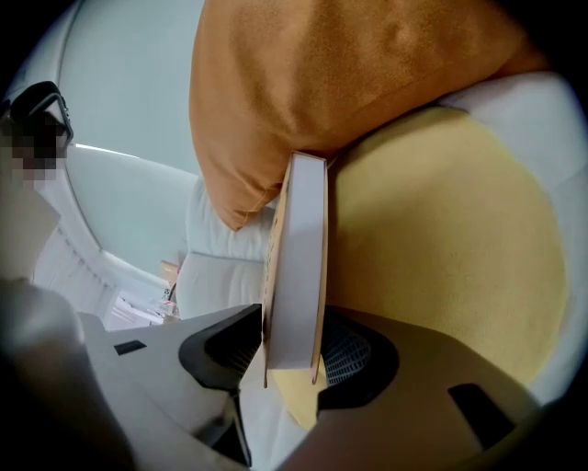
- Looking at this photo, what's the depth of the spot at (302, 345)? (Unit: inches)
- Roughly 2.7 inches from the viewpoint.
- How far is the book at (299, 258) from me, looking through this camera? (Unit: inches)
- That's 3.3 inches.
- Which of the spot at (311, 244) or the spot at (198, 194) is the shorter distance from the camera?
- Looks like the spot at (311, 244).
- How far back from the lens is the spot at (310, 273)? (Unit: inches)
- About 3.2 inches from the camera.
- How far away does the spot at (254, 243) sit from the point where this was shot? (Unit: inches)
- It's 12.6 inches away.
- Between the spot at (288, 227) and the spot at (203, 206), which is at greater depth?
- The spot at (203, 206) is further away.
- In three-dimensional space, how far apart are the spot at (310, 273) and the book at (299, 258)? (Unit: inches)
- 0.5 inches or so.
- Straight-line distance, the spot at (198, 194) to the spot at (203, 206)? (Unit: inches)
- Approximately 2.2 inches.
